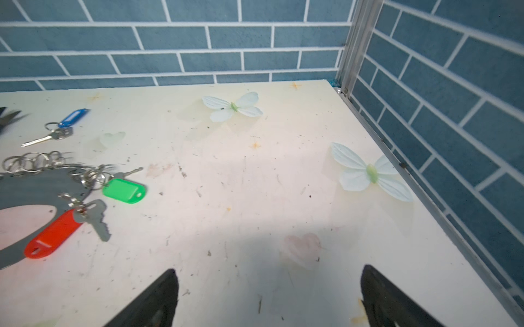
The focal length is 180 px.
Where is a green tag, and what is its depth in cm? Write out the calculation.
Location: (121, 190)
Edge pixels: (121, 200), (127, 180)
Size in the image = √((127 - 121)² + (200 - 180)²) = 21 px
Actual size ≈ 2.3 cm
Distance = focal length × actual size / size in the image = 180 × 2.3 / 21 = 19.7 cm
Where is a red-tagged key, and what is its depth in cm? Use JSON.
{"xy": [60, 226], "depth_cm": 18.0}
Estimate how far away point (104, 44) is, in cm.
33.6
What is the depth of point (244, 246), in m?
0.178
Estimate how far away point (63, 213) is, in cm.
19.2
